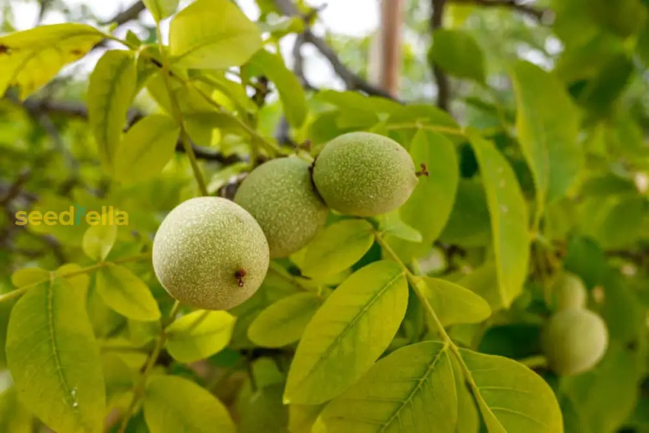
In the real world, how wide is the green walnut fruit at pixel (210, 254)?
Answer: Roughly 43 mm
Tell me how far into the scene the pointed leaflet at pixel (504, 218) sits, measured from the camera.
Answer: Roughly 374 mm
